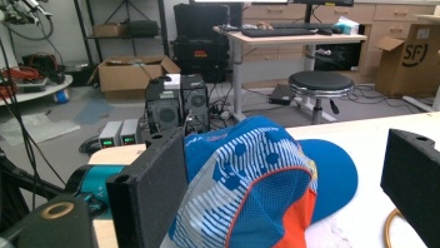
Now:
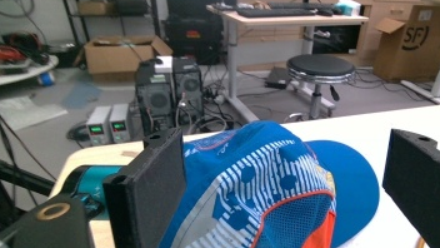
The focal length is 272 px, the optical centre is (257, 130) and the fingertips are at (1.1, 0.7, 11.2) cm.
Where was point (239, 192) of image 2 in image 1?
[234, 164]
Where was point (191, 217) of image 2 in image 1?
[197, 178]
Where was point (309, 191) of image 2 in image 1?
[289, 165]
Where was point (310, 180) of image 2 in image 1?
[290, 158]
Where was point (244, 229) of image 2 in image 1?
[236, 189]
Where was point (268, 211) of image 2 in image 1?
[256, 180]
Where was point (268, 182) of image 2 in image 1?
[256, 158]
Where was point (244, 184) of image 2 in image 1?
[237, 157]
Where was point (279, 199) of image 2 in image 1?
[265, 172]
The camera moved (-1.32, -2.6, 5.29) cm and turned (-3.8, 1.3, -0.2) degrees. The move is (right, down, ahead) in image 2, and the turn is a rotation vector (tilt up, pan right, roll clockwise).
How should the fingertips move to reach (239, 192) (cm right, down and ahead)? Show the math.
Match in image 1: (234, 164)
Lens distortion: small
With the camera's turn undone = (234, 164) rotated by (3.8, -1.3, 0.2) degrees = (228, 146)
Shift in y = 146 - 192 = -46 px
Pixels from centre = 146 - 130 = 16 px
Depth = (focal length * move down - pixels from centre * move ahead) / shift = (272 * (-2.6) - 16 * 5.29) / (-46) = (-707.2 - 84.64) / (-46) = -791.84 / (-46) = 17.2 cm
Right of the camera = (x - centre x) * depth / focal length = (239 - 257) * 17.2 / 272 = -1.1 cm
Down from the camera = (y - centre y) * depth / focal length = (192 - 130) * 17.2 / 272 = 3.9 cm
Offset = (right, down, depth) - fingertips = (-1.1, 3.9, 17.2) - (1.1, 0.7, 11.2) = (-2.2, 3.2, 6.0) cm
Between the fingers? no
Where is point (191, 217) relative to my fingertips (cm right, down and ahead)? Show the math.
Match in image 1: (197, 178)
Lens distortion: small
With the camera's turn undone = (197, 178) rotated by (3.8, -1.3, 0.2) degrees = (191, 160)
Shift in y = 160 - 217 = -57 px
Pixels from centre = 160 - 130 = 30 px
Depth = (focal length * move down - pixels from centre * move ahead) / shift = (272 * (-2.6) - 30 * 5.29) / (-57) = (-707.2 - 158.7) / (-57) = -865.9 / (-57) = 15.2 cm
Right of the camera = (x - centre x) * depth / focal length = (191 - 257) * 15.2 / 272 = -3.7 cm
Down from the camera = (y - centre y) * depth / focal length = (217 - 130) * 15.2 / 272 = 4.9 cm
Offset = (right, down, depth) - fingertips = (-3.7, 4.9, 15.2) - (1.1, 0.7, 11.2) = (-4.8, 4.2, 4.0) cm
Between the fingers? no
